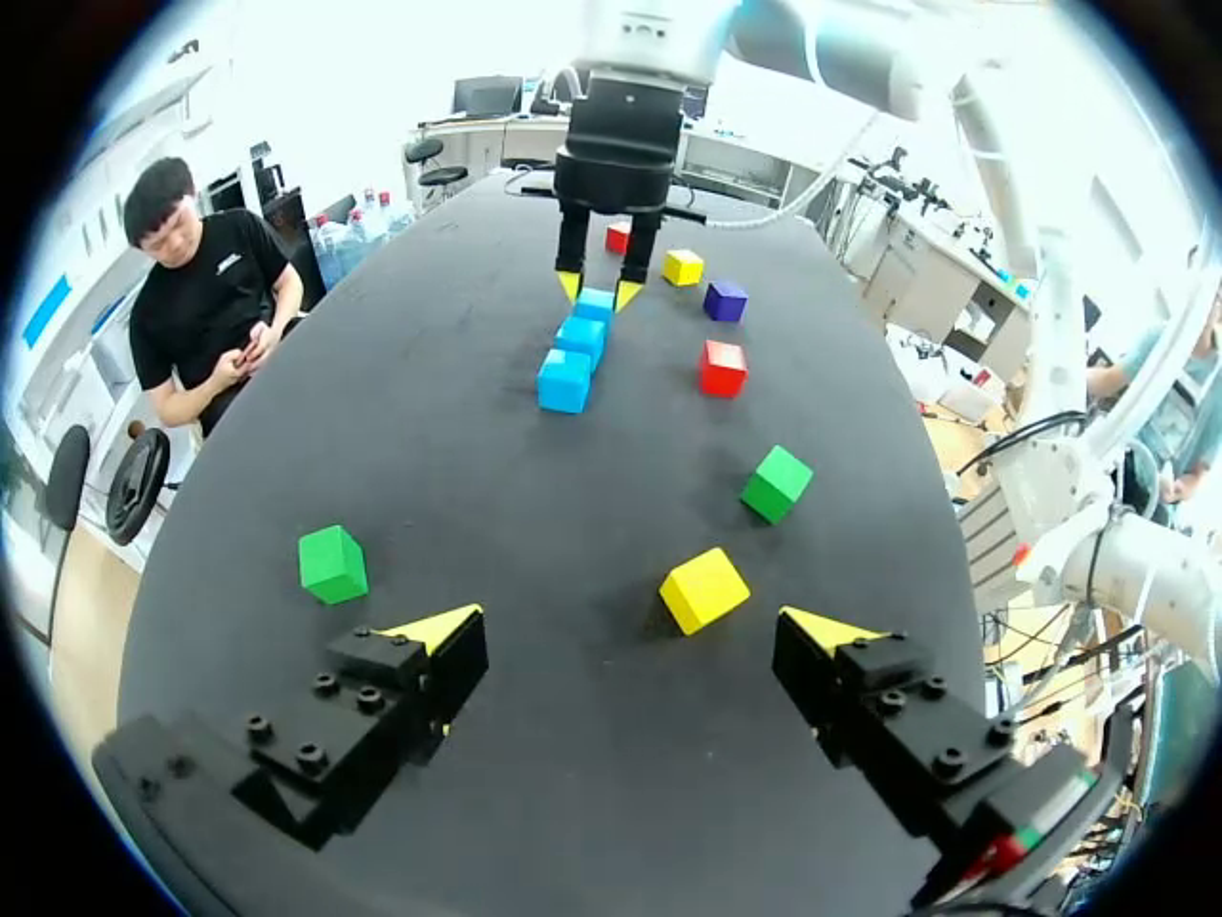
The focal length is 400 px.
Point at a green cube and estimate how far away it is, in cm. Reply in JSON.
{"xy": [329, 554], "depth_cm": 16.3}
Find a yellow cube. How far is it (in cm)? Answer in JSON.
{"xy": [701, 587], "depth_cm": 18.3}
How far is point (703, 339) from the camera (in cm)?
34.9
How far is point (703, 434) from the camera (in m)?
0.28
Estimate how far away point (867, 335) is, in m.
0.42
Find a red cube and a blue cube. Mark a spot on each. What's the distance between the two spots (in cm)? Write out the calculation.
Red cube: at (722, 362), depth ≈ 28.4 cm
Blue cube: at (566, 371), depth ≈ 25.8 cm
Difference across the image ≈ 11.1 cm
Depth difference = 28.4 - 25.8 = 2.6 cm
Distance = √(difference across the image² + depth difference²) = √(11.1² + 2.6²) = 11.4 cm
